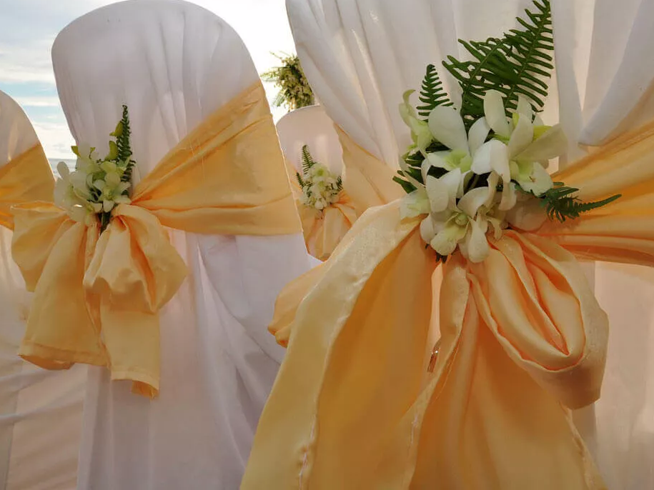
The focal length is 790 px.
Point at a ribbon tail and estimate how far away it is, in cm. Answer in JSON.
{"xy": [56, 296], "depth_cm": 124.6}
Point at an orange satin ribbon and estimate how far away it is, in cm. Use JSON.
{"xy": [139, 246], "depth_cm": 123.6}
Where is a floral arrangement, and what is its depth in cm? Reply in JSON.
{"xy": [487, 144], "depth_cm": 67.5}
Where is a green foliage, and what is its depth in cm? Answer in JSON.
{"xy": [509, 78], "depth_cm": 70.7}
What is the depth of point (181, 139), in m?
1.302
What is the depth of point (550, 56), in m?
0.706
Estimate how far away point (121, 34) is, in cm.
130.4
